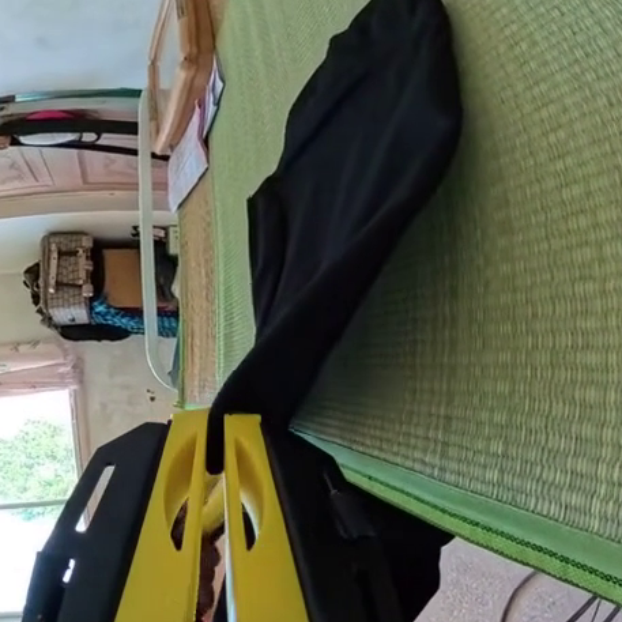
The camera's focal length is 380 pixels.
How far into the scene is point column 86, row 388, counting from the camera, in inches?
118.5 inches
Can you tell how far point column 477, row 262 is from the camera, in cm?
26.0 centimeters
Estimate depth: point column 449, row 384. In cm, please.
26.5 centimeters
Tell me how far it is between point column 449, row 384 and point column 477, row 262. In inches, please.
3.4 inches
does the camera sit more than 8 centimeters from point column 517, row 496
Yes
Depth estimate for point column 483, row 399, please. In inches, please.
9.3 inches
